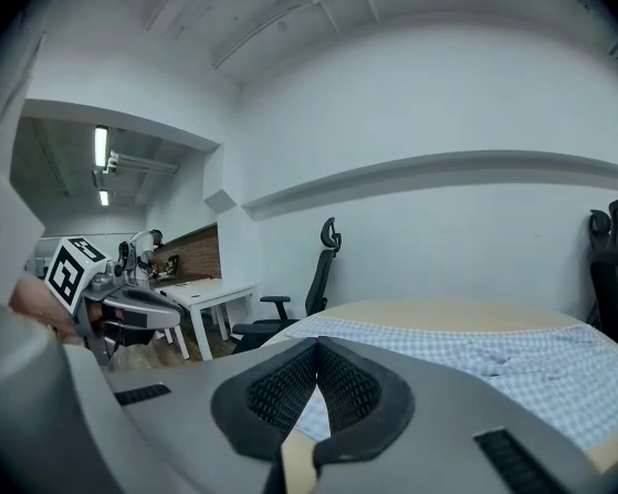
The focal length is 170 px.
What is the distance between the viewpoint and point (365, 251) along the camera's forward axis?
1.10 m

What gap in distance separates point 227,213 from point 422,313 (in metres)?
1.77

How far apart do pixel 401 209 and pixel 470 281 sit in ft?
2.06

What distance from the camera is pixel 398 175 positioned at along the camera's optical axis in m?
0.97

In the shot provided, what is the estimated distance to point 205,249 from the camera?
228.7cm

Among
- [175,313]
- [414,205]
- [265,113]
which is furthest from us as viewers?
[265,113]

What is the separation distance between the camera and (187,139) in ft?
4.19

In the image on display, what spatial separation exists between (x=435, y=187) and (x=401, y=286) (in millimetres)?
670

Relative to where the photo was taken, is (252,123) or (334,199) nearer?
(334,199)

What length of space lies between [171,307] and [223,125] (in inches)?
79.33

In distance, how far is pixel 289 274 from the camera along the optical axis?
1442mm

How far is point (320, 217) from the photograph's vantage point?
1.27 metres

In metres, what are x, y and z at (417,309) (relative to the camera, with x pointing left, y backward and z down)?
(-0.413, -0.543, 0.239)

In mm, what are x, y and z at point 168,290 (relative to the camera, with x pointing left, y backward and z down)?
(1272, -1247, 372)

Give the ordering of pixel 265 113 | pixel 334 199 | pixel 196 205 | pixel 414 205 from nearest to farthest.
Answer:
pixel 414 205, pixel 334 199, pixel 265 113, pixel 196 205

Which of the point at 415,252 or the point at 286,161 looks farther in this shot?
the point at 286,161

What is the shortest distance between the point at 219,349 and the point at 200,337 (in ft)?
2.79

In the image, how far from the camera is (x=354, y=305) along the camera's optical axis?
70.1 centimetres

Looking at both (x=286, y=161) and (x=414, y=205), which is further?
(x=286, y=161)

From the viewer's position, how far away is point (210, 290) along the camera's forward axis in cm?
119.9

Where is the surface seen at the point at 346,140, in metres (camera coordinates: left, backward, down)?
(-0.241, -1.000, -0.708)

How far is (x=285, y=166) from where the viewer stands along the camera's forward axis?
49.57 inches

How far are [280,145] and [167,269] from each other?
11.057 ft
